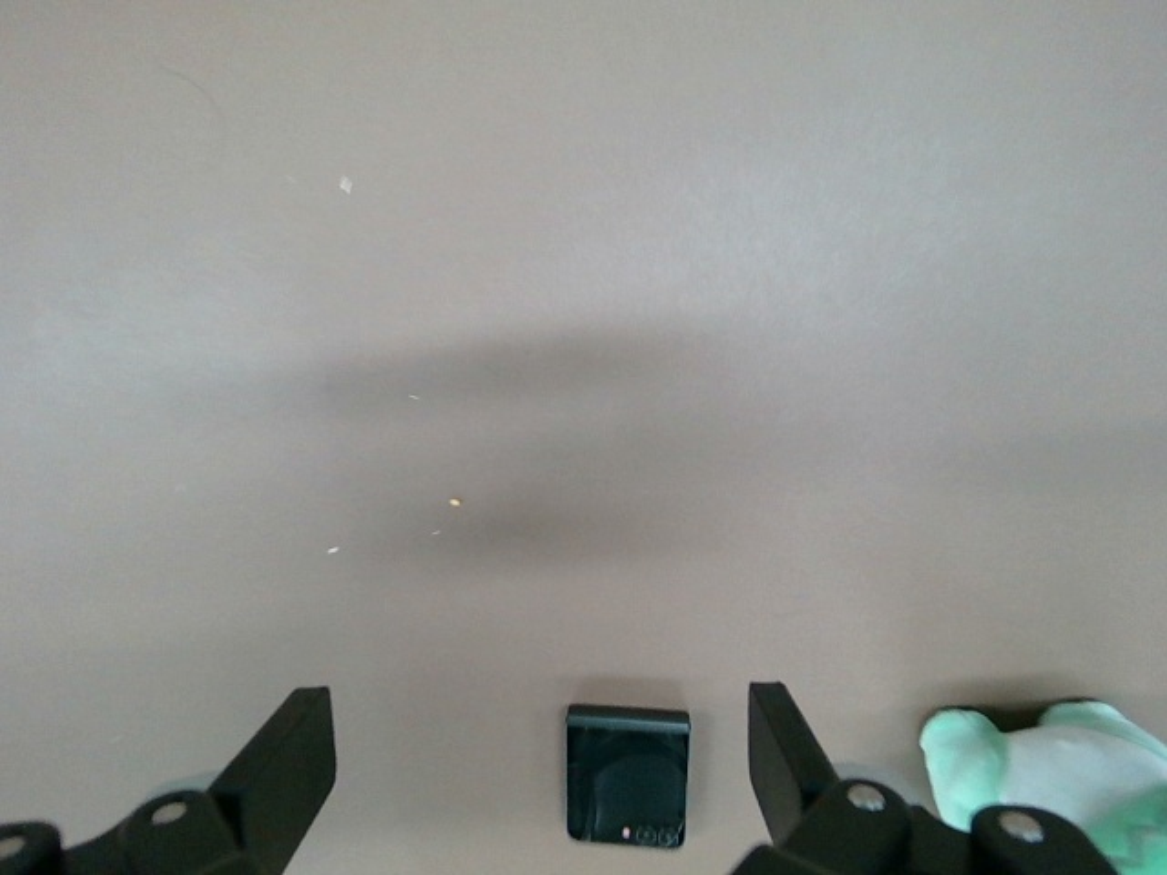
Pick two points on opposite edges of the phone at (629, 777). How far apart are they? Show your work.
Physical size ~ 7.0 cm
Edges: (567, 774), (687, 780)
Size in pixels = sqrt((687 - 567)**2 + (780 - 774)**2) = 120 px
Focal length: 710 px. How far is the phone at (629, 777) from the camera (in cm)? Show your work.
Distance = focal length * physical size / size in pixels = 710 * 7.0 / 120 = 41.4 cm
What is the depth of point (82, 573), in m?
0.431
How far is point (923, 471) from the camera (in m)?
0.367
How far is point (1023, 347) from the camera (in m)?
0.350
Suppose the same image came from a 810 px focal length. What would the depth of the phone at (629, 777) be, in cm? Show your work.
Distance = focal length * physical size / size in pixels = 810 * 7.0 / 120 = 47.2 cm
